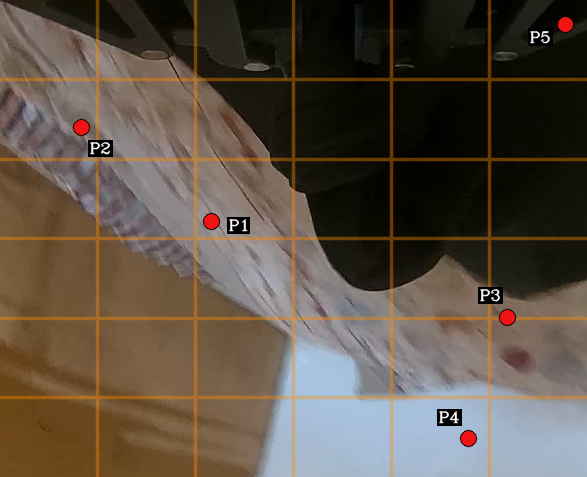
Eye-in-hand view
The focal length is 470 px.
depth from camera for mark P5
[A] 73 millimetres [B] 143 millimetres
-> [A] 73 millimetres
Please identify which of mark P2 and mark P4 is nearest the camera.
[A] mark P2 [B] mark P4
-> [A] mark P2
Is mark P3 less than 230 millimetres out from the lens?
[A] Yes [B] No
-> [B] No
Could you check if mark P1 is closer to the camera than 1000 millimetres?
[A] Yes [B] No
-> [A] Yes
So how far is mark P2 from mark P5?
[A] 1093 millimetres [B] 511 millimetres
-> [B] 511 millimetres
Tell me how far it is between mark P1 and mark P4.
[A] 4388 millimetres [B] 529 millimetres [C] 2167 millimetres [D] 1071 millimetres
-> [D] 1071 millimetres
